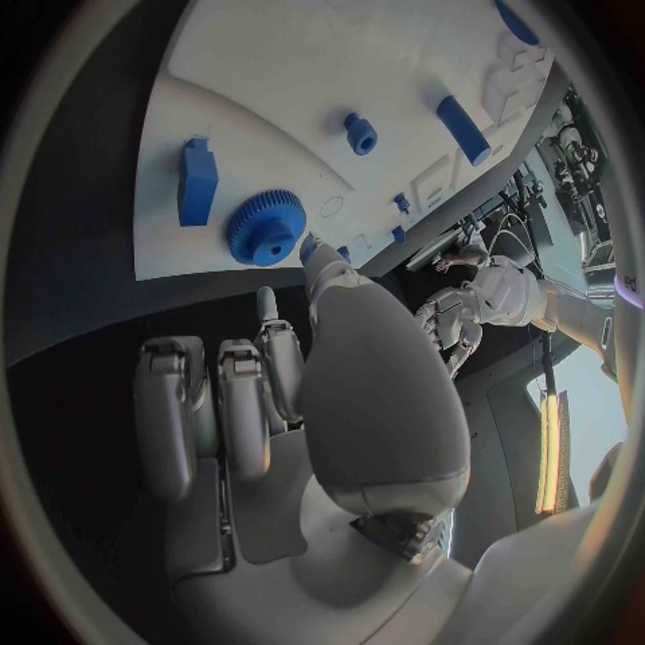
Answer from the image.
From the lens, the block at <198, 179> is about five centimetres away.
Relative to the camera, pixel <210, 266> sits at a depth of fourteen centimetres.
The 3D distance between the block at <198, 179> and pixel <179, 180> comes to three centimetres.
